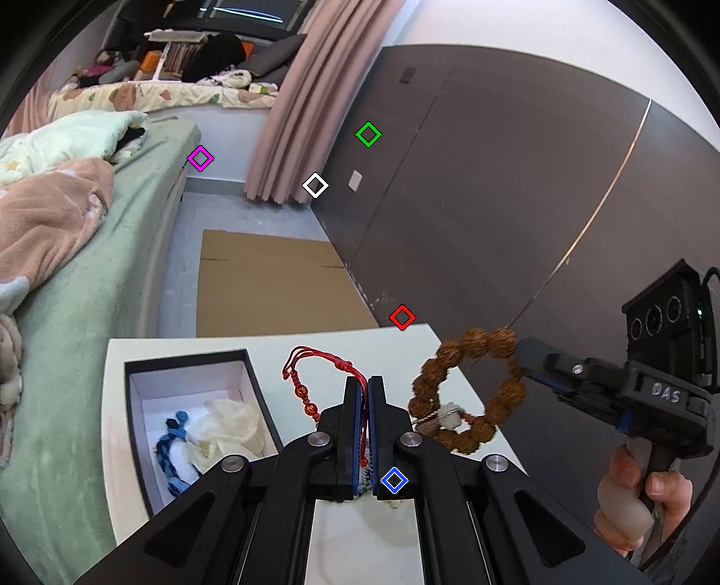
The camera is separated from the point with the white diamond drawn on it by 1.545 m.
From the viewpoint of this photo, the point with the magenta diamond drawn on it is 1.189 m away.
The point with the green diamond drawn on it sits 1.162 m from the camera.
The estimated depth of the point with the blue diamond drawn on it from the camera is 0.065 m.
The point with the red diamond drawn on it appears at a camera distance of 1.000 m.
